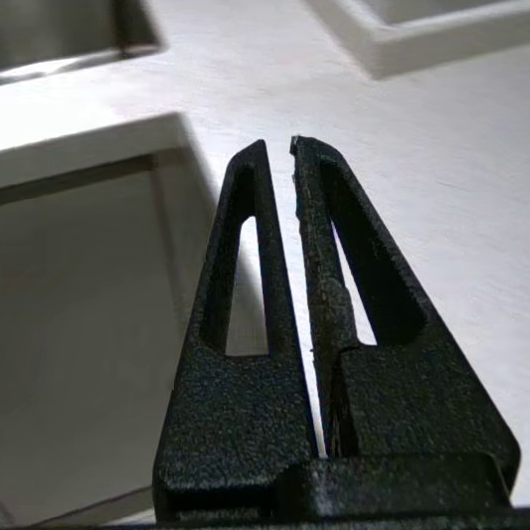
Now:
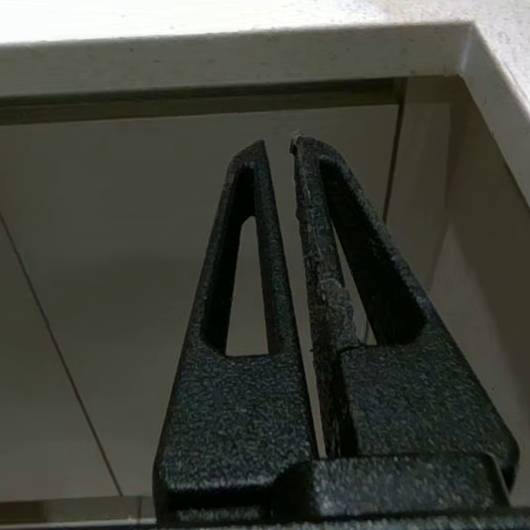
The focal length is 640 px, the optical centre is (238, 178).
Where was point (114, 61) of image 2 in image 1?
out of view
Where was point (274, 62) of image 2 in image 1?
[47, 162]
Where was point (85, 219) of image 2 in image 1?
out of view
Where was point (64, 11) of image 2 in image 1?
out of view
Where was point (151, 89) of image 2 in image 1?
out of view
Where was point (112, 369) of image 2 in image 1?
out of view
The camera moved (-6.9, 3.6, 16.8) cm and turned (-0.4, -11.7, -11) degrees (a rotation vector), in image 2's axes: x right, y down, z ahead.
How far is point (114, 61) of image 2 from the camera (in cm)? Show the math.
Match in image 1: out of view, so can't triangulate
Depth ≈ 40.9 cm
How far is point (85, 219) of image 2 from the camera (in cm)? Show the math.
Match in image 1: out of view, so can't triangulate
Depth ≈ 52.6 cm
